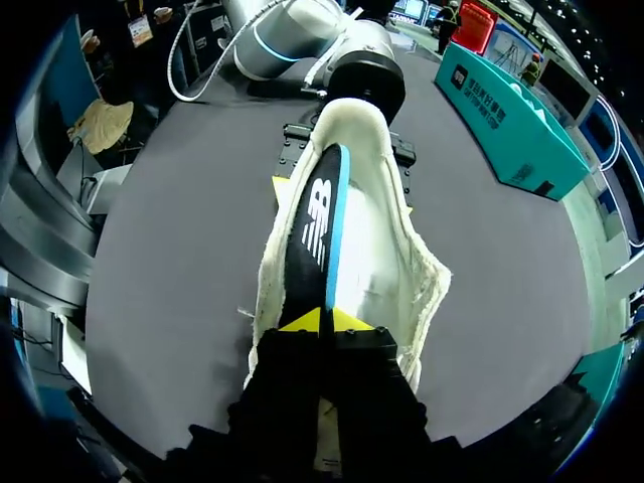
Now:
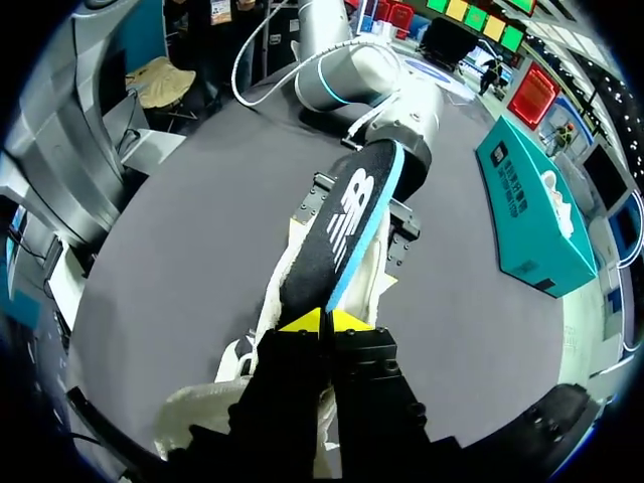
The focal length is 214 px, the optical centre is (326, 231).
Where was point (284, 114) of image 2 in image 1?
[231, 95]
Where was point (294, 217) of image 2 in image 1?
[276, 174]
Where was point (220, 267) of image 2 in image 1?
[211, 263]
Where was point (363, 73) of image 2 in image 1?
[304, 23]
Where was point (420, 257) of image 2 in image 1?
[422, 182]
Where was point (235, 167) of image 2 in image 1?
[197, 157]
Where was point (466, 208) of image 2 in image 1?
[445, 132]
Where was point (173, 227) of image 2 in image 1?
[149, 242]
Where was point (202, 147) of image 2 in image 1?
[159, 153]
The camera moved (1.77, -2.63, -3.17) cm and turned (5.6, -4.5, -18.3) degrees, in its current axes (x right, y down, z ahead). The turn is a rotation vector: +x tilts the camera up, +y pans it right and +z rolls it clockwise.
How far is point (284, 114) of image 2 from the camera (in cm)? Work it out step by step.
In image 1: (231, 95)
Lens distortion: too large to triangulate
Depth by eye ≈ 37.9 cm
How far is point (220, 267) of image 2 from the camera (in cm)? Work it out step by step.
In image 1: (211, 263)
Lens distortion: too large to triangulate
Depth by eye ≈ 22.0 cm
